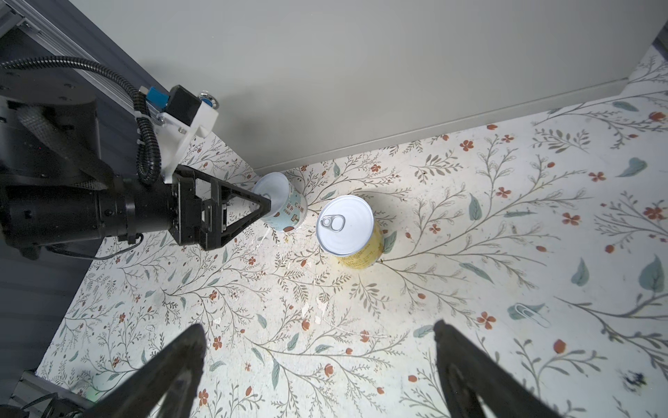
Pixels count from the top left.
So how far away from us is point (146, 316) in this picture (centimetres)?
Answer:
45.1 centimetres or so.
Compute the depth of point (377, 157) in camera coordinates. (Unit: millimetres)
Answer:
383 millimetres, roughly.
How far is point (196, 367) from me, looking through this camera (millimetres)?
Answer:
87 millimetres from the camera.
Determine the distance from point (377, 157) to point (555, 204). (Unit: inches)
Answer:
roughly 8.7 inches
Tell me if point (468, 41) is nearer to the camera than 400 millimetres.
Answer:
Yes.
